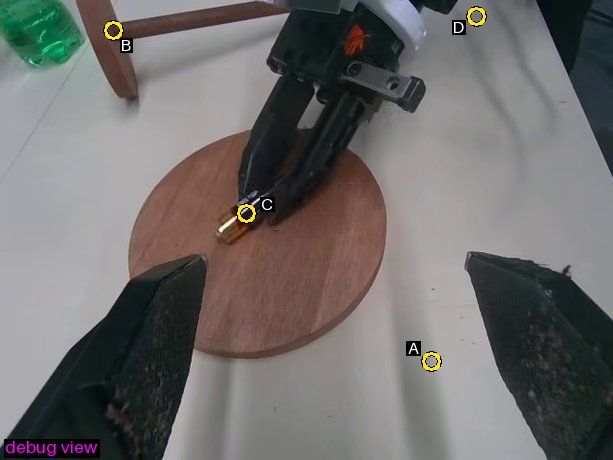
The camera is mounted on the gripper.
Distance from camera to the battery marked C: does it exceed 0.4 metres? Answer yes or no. no
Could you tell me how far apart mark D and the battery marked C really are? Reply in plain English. They're about 0.254 metres apart.
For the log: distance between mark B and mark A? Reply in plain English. It's about 0.301 metres.
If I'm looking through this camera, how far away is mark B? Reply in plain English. I'd estimate 0.270 metres.
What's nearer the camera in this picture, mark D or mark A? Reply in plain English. Mark A is closer to the camera.
